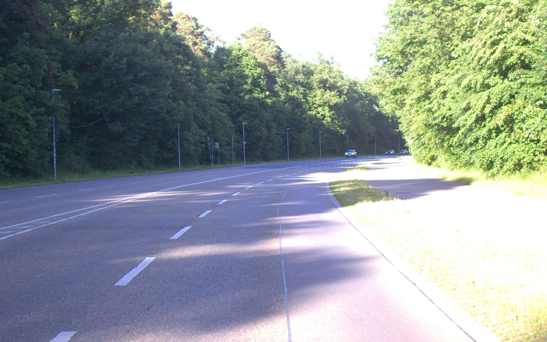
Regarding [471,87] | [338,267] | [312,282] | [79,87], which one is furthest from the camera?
[79,87]

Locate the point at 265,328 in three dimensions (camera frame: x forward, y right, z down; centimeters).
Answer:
(857, -7, 133)

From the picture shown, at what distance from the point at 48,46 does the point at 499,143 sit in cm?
2789

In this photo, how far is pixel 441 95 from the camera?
5293 centimetres

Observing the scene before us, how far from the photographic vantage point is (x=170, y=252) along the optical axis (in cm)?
1491

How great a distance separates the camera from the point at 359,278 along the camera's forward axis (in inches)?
475

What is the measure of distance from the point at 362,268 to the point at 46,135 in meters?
46.0

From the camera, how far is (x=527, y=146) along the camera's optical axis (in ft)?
122

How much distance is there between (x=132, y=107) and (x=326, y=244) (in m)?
55.5

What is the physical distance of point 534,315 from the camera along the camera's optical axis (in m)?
9.15

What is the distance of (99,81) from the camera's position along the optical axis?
69398 mm

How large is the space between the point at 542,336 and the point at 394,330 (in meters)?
1.22

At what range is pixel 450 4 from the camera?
4970 centimetres

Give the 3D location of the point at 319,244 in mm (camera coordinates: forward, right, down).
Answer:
(16279, 749, 1172)

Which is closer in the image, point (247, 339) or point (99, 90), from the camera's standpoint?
point (247, 339)

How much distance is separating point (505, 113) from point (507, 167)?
7.09 feet

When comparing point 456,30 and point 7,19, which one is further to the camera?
point 7,19

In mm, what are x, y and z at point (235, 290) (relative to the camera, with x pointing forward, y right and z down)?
(10824, -411, 1277)

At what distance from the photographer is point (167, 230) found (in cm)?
1854

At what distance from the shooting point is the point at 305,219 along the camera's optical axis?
72.8 feet

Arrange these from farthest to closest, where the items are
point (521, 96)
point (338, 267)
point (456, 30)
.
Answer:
1. point (456, 30)
2. point (521, 96)
3. point (338, 267)

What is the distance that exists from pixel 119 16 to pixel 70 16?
11.2 ft

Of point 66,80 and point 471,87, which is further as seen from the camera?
point 66,80
